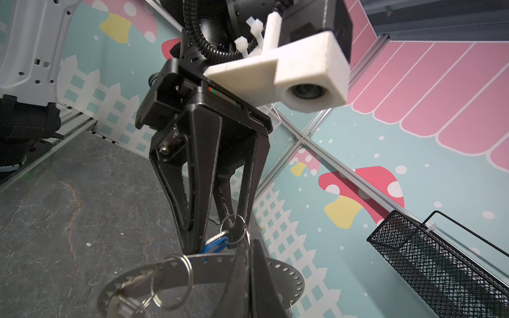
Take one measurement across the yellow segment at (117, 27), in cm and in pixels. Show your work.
Real size ≈ 6.8 cm
Edge pixels: (111, 37), (124, 18)
Size in the image = √((124 - 111)² + (37 - 18)²) = 23 px
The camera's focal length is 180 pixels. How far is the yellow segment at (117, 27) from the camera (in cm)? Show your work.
Distance = focal length × real size / size in the image = 180 × 6.8 / 23 = 53.2 cm
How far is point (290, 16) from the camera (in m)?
0.092
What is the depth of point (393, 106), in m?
0.641
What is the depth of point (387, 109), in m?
0.653
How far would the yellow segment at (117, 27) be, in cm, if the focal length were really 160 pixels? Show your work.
Distance = focal length × real size / size in the image = 160 × 6.8 / 23 = 47.3 cm
